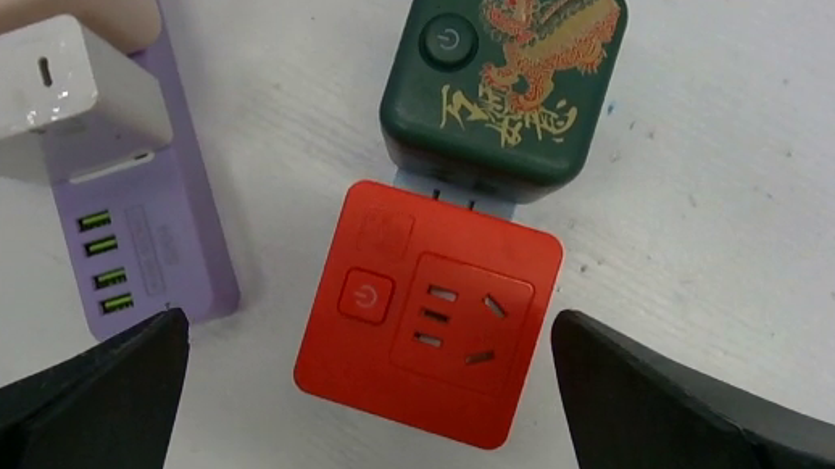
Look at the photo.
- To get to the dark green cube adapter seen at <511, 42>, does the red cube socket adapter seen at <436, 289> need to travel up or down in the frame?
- Up.
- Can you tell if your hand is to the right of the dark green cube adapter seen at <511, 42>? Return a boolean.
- False
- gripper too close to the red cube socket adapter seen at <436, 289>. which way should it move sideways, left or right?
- Left.
